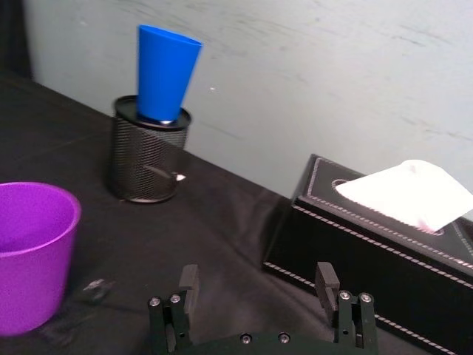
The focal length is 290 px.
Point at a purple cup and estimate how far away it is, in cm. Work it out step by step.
Pixel: (40, 214)
Opposite edges: (40, 183), (40, 325)
Span in the image = 325 − 183 = 142 px
Actual span ≈ 9.3 cm
Depth = focal length × actual span ÷ span in the image = 290 × 9.3 ÷ 142 = 19.0 cm
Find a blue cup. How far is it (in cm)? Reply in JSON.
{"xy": [168, 55], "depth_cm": 26.5}
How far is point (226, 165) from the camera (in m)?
0.769
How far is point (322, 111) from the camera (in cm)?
62.8
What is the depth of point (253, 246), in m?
0.322
